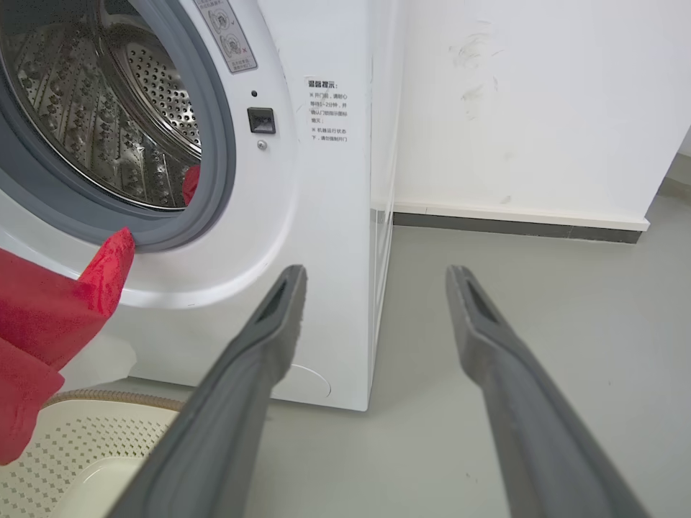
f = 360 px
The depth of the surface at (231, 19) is 26.9 cm.
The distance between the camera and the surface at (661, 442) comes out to 51.4 cm.
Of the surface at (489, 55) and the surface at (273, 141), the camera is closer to the surface at (273, 141).
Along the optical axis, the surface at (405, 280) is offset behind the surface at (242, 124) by 52.7 cm.
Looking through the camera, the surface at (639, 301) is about 74.9 cm away.
